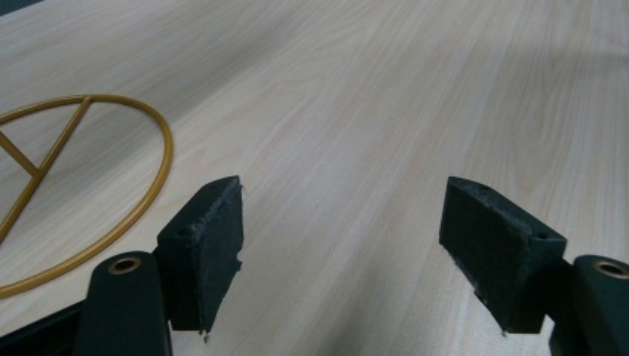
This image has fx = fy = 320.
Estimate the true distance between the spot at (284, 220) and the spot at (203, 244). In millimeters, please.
about 110 millimeters
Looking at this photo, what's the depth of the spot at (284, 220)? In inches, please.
about 7.1 inches
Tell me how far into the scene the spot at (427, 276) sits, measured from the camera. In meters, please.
about 0.159 meters
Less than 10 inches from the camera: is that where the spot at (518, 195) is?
yes
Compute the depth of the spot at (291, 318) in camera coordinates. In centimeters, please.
about 14.7 centimeters
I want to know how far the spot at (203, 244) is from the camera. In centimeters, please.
about 7.1 centimeters
